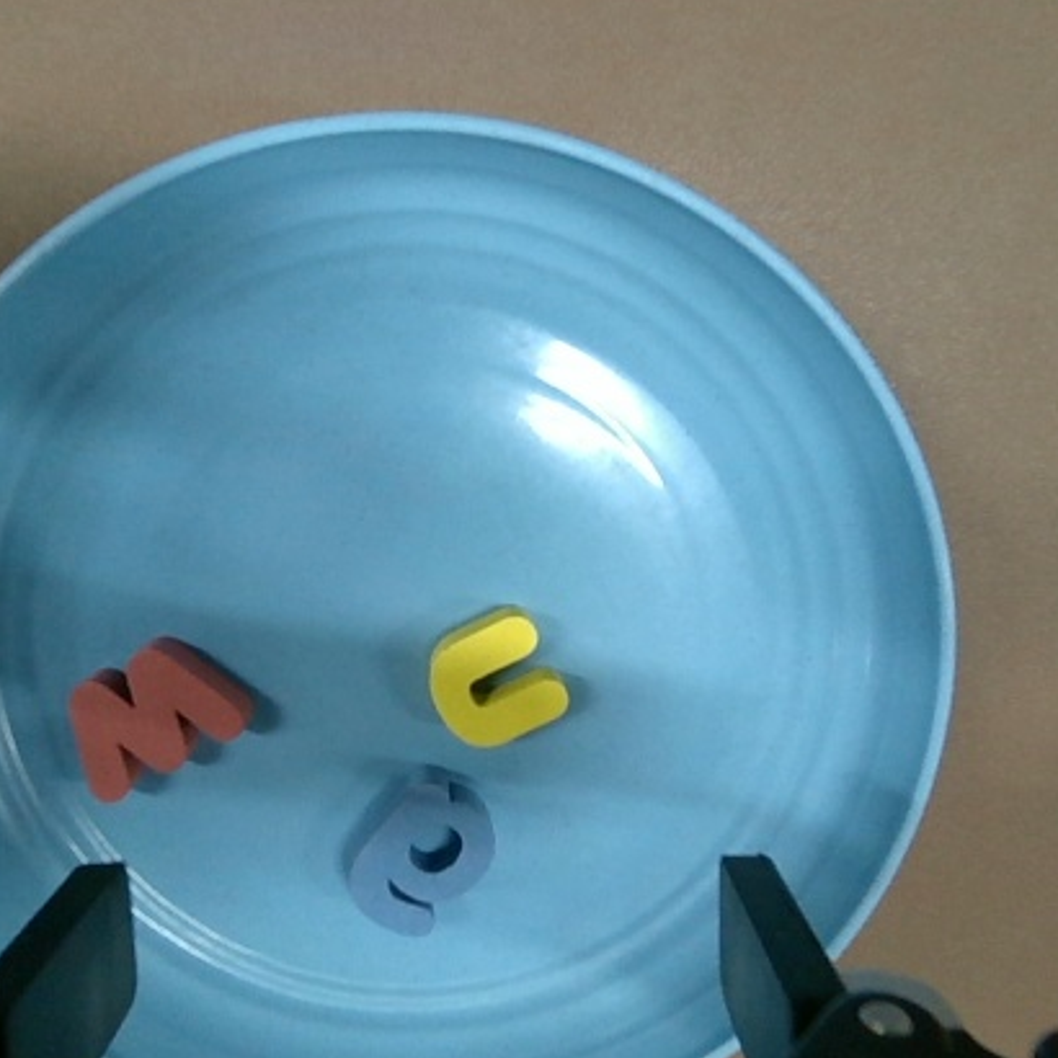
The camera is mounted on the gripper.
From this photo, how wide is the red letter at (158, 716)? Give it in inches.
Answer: ~0.9 inches
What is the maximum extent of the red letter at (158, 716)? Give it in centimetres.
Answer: ~3.2 centimetres
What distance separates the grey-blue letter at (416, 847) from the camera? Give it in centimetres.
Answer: ~20.4 centimetres
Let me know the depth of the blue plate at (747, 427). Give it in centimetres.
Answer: ~18.9 centimetres
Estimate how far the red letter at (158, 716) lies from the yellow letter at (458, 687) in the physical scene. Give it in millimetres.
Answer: ~58 millimetres
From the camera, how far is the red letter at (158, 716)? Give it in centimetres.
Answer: ~19.2 centimetres
